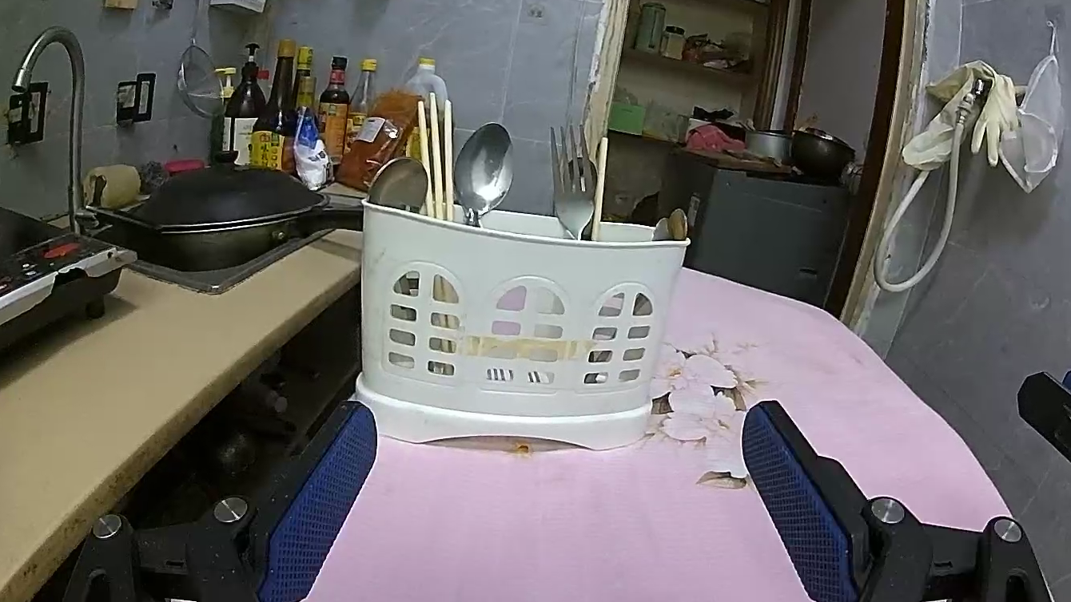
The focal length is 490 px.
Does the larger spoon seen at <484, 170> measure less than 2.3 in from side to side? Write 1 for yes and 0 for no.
1

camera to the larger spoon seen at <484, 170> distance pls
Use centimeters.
Its depth is about 29.4 cm.

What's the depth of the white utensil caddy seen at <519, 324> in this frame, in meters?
0.250 m or so.

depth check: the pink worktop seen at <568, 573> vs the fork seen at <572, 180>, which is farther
The fork lies farther out.

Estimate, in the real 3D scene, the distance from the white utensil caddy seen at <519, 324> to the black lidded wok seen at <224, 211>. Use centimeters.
approx 44.5 cm

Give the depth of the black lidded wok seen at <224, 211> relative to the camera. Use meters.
About 0.479 m.

